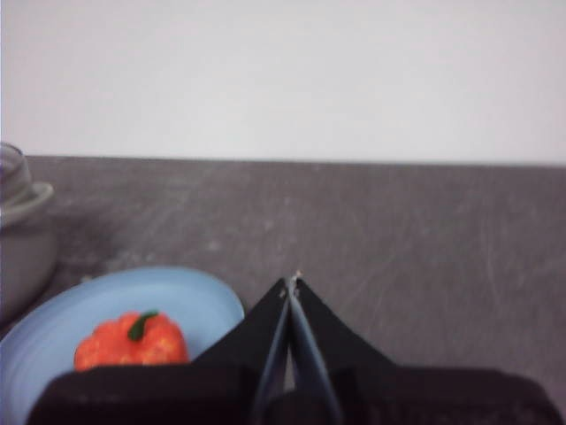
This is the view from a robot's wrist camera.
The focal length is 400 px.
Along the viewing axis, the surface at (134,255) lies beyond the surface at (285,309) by 15.1 inches.
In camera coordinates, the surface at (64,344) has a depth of 13.8 inches.
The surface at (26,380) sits 12.4 inches from the camera.
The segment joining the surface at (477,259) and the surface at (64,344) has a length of 17.2 inches.
